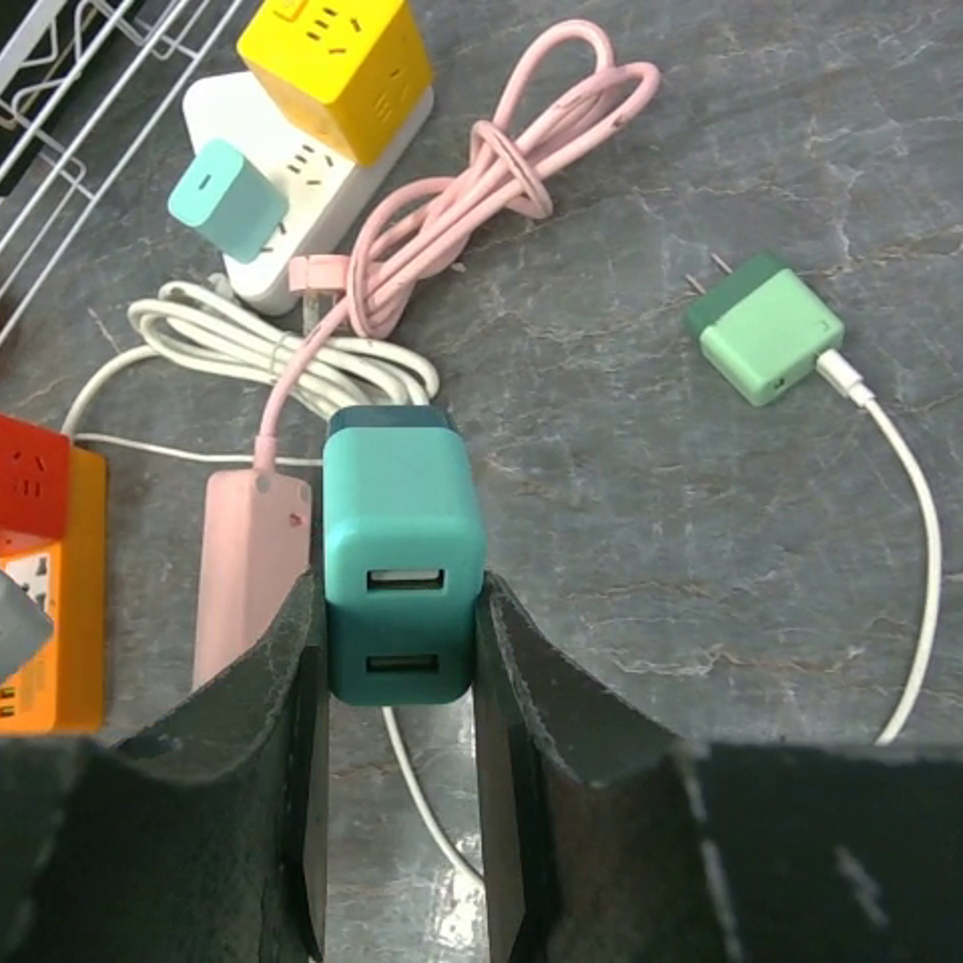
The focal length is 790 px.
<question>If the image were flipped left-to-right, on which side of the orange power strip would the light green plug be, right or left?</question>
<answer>Left.</answer>
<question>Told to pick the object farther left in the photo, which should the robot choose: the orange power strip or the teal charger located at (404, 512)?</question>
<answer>The orange power strip.</answer>
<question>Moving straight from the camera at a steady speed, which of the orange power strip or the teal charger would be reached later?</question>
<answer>The orange power strip.</answer>
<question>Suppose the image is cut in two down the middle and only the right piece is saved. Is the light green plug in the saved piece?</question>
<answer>Yes.</answer>
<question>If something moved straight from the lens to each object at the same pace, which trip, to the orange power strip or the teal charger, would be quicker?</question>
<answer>The teal charger.</answer>
